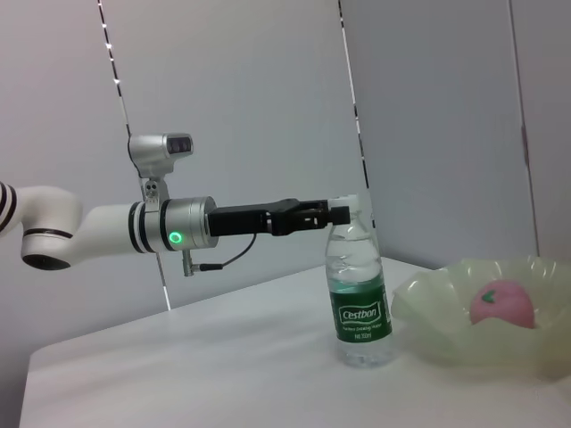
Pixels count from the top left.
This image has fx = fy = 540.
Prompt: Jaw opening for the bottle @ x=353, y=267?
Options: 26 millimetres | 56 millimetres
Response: 56 millimetres

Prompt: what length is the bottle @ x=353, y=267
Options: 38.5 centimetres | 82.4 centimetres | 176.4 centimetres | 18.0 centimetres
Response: 18.0 centimetres

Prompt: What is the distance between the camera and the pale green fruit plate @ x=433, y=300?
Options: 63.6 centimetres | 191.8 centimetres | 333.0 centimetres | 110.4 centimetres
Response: 63.6 centimetres

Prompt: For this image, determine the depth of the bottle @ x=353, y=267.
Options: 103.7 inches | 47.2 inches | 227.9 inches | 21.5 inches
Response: 21.5 inches

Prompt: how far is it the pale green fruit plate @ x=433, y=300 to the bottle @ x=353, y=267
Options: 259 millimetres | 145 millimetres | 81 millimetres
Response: 145 millimetres

